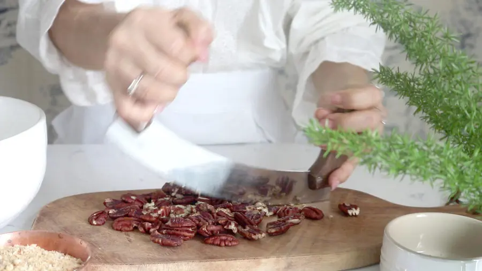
<question>Distance from the pecan piece on board at (179, 232) to the surface at (150, 215)? I need it in mm. Just the number.</question>
<answer>38</answer>
<question>Distance from the knife at (221, 169) to the pile of pecans at (200, 217)? I need it in mm. Just the number.</question>
<answer>63</answer>
<question>Distance from the surface at (302, 151) to the surface at (110, 226)? I need it in mm. Just the number.</question>
<answer>299</answer>
<question>The pecan piece on board at (179, 232) — depth? I need it in mm. Just the number.</question>
<answer>649</answer>
<question>How far into the scene is the knife at (221, 169), counting from the camera? I need it in mm. Just the number.</question>
<answer>722</answer>
<question>Does the pile of pecans at (200, 217) lie beyond 510 mm of the camera? True or false?</question>
<answer>True</answer>
